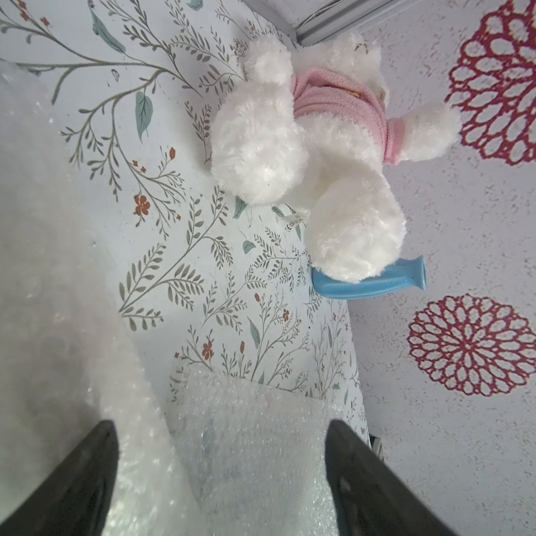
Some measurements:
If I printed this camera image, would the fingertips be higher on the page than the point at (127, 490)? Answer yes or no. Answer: Yes.
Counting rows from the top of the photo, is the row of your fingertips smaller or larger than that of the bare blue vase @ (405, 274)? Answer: Larger.
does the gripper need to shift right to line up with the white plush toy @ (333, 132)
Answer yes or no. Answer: Yes.
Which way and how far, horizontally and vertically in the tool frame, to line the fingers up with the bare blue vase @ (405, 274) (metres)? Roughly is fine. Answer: right by 0.21; down by 0.08
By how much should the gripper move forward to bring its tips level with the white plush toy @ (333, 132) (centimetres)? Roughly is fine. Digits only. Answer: 25
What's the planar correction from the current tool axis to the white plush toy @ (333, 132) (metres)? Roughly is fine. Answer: right by 0.10; up by 0.07
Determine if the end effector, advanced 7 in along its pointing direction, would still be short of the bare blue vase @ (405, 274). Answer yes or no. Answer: Yes.
